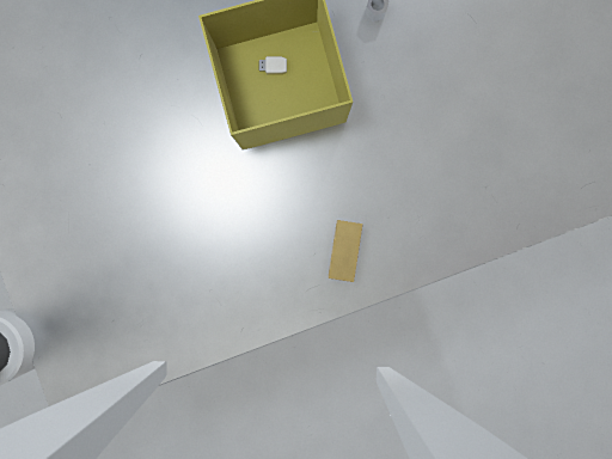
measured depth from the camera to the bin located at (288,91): 435 millimetres.
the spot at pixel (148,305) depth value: 435 millimetres.
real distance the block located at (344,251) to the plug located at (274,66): 249 millimetres.
